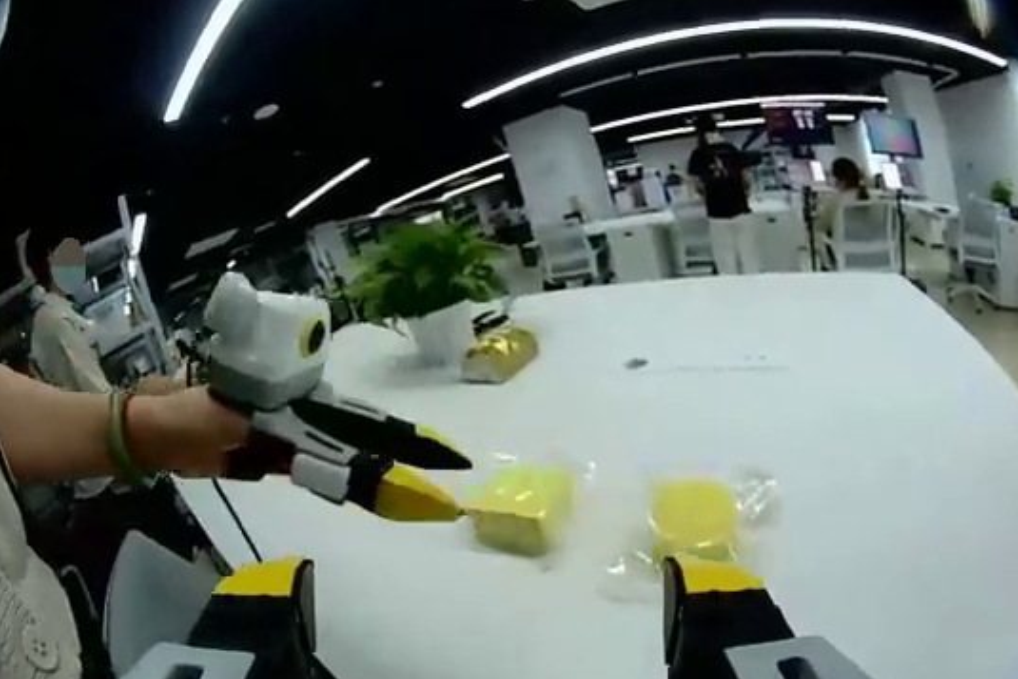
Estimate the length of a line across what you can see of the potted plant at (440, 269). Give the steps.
Real size ≈ 25.1 cm
Edge pixels: (404, 321), (469, 230)
Size in the image = sqrt((469 - 404)^2 + (321 - 230)^2) = 112 px
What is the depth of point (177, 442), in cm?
20.5
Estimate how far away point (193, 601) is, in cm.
27.1
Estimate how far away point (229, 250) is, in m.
4.53
